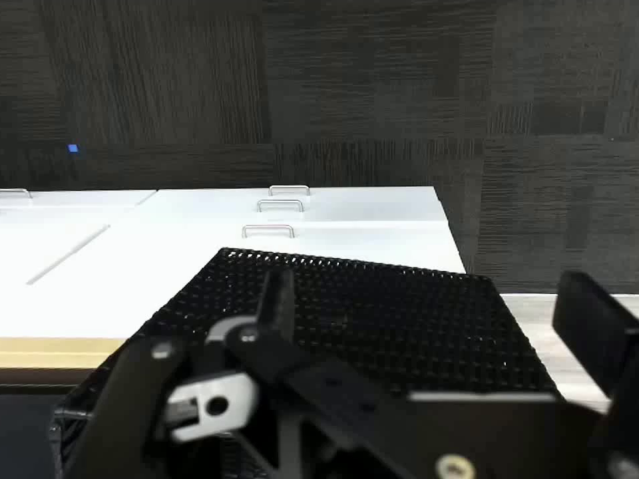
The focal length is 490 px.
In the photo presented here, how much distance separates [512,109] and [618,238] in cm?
53.7

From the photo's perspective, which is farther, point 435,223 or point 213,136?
point 213,136

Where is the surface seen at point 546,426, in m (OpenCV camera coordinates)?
(0.042, 0.035, 0.090)

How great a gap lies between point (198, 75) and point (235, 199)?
0.36 metres

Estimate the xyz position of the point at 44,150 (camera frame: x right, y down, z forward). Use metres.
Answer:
(-0.821, -0.268, 1.492)

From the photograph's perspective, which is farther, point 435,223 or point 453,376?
point 435,223

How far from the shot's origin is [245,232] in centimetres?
105.1

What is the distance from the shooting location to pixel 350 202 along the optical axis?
4.121 feet

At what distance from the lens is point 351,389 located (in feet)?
0.30

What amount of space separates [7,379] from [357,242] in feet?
2.07

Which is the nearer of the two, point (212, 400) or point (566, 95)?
point (212, 400)

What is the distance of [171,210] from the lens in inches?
49.29

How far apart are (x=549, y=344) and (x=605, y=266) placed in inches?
12.07

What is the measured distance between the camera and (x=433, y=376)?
353 millimetres

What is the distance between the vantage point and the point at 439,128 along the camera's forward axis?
1.36m

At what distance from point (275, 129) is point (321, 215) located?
14.49 inches

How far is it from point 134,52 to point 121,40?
4.2 centimetres

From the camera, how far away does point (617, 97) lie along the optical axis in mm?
1289

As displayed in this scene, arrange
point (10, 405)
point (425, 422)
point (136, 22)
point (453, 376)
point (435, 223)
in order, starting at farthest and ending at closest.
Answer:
point (136, 22) > point (435, 223) > point (10, 405) > point (453, 376) > point (425, 422)

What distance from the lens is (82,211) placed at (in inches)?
49.55

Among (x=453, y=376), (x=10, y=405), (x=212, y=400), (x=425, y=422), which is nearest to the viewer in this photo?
(x=425, y=422)

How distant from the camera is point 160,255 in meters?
0.98

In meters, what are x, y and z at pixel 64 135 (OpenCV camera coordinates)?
(-0.751, -0.307, 1.466)
